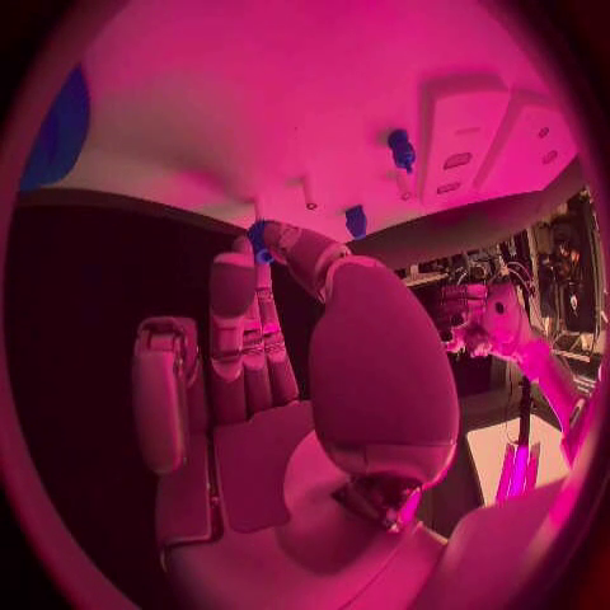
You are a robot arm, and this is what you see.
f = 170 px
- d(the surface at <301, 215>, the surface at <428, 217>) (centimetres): 17.3
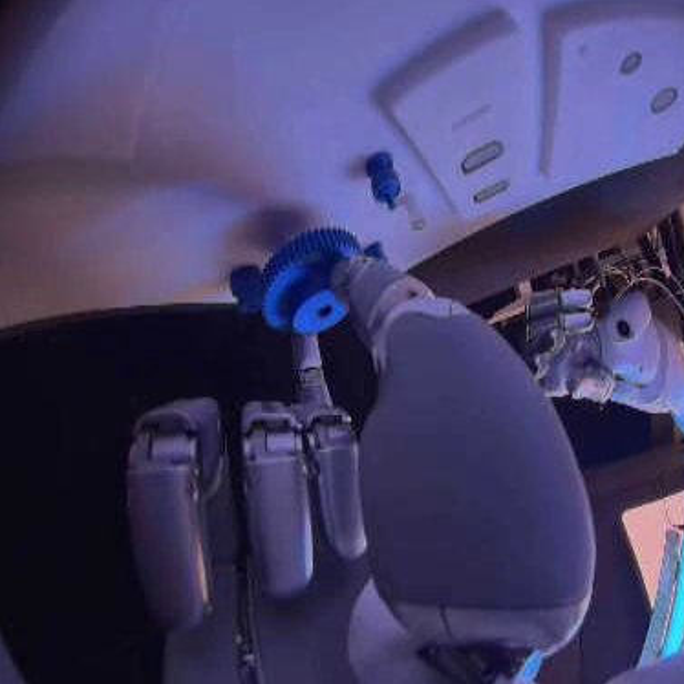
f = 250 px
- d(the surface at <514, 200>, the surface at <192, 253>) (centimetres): 21.6
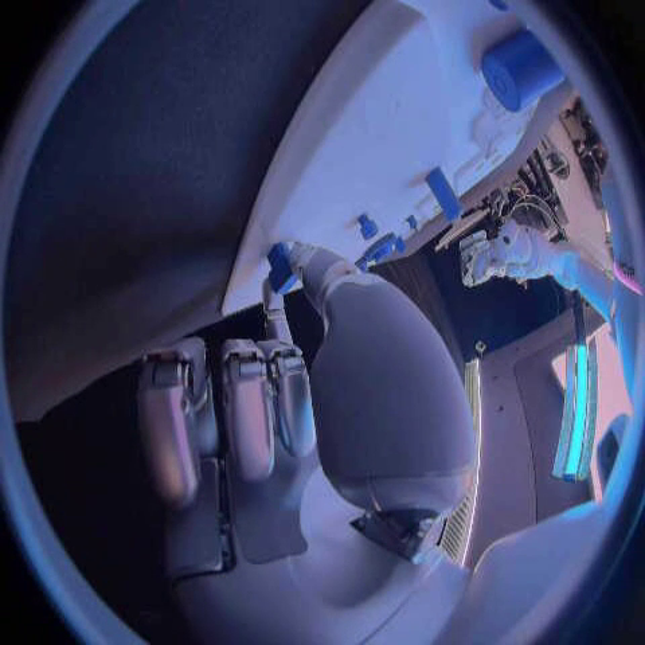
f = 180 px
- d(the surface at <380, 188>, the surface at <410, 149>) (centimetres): 3.1
